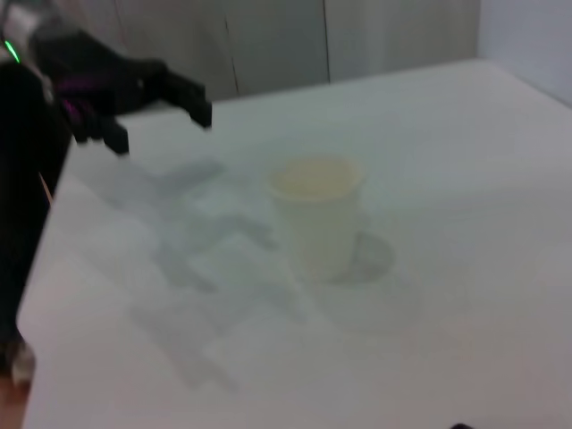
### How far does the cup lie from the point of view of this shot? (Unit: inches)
15.3 inches

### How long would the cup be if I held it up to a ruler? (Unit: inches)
3.9 inches

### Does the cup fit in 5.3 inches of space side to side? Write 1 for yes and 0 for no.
1

